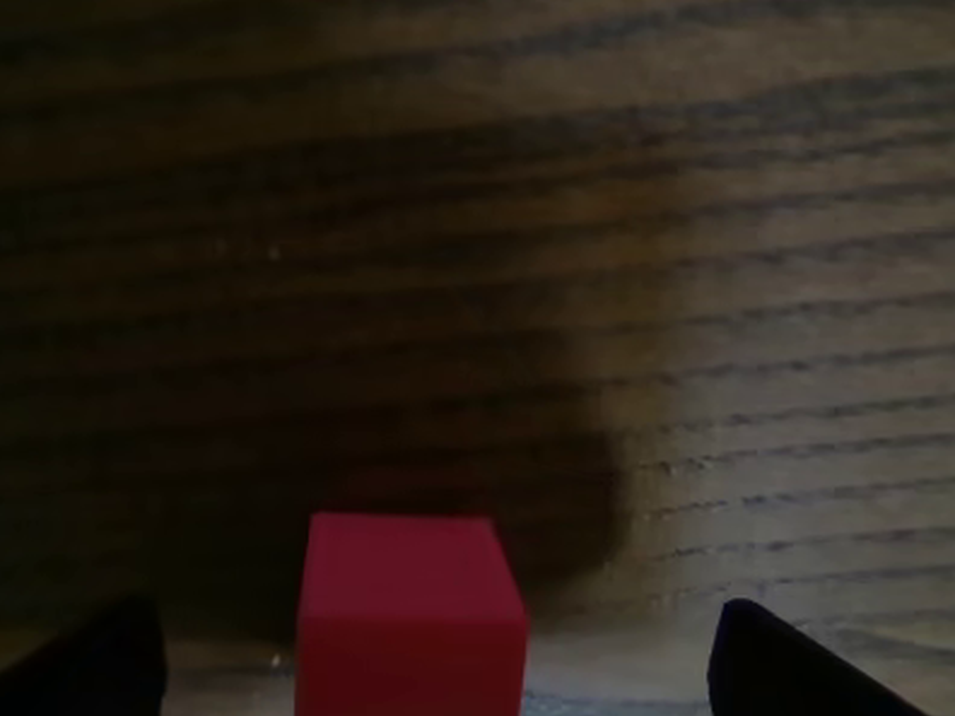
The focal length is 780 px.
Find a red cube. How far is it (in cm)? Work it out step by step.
Location: (413, 628)
Opposite edges: (300, 650), (525, 658)
Size in the image = √((525 − 300)² + (658 − 650)²) = 225 px
True size ≈ 2.3 cm
Distance from the camera = focal length × true size / size in the image = 780 × 2.3 / 225 = 8.0 cm
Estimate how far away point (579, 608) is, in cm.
12.0
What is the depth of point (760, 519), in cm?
11.7
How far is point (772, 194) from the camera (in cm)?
11.0
